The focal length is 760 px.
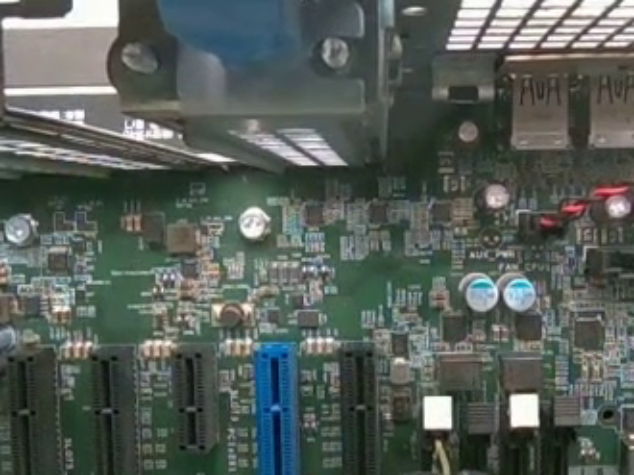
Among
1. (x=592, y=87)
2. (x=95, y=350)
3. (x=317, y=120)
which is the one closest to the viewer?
(x=317, y=120)

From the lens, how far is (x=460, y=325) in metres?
0.188

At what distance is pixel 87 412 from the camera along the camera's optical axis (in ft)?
0.652

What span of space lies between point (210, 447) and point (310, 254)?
0.053 m

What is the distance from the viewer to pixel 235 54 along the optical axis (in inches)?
2.95

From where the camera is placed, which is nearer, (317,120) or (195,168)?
(317,120)

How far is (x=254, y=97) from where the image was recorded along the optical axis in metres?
0.082

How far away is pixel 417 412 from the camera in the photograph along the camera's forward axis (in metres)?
0.190

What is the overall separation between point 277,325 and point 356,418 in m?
0.030

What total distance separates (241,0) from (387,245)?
126 mm

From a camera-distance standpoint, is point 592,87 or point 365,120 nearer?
point 365,120

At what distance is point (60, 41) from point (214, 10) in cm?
13.9

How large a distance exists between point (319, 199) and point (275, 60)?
0.367ft

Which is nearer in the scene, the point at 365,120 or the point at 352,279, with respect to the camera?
the point at 365,120

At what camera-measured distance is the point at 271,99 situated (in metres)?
0.082

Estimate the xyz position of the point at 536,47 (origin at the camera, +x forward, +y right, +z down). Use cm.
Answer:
(14.6, 4.3, -3.8)

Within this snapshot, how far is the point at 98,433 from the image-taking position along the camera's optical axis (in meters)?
0.191

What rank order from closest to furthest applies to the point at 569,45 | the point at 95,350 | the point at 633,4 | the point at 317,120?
the point at 317,120 < the point at 633,4 < the point at 569,45 < the point at 95,350

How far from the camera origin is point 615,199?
0.173 meters

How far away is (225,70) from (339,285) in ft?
0.377

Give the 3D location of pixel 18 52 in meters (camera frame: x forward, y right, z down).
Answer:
(0.195, -0.073, -0.045)

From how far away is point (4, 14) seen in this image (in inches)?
3.34

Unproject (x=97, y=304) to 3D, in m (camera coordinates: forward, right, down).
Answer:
(0.197, -0.055, 0.017)
